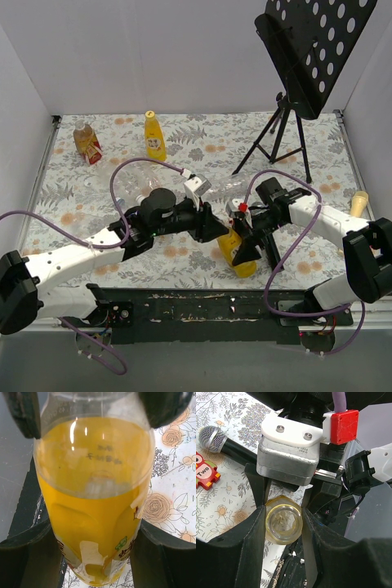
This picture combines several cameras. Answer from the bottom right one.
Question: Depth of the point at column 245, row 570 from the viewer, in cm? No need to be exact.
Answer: Depth: 7 cm.

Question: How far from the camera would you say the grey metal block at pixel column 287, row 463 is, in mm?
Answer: It's about 106 mm away.

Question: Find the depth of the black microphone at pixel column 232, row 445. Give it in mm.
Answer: Depth: 312 mm.

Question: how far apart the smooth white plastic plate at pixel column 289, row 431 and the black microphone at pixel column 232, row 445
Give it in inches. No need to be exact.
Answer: About 9 in apart.

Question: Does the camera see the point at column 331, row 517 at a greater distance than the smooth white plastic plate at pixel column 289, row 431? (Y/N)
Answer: Y

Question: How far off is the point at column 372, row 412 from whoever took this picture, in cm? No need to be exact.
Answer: Depth: 56 cm.

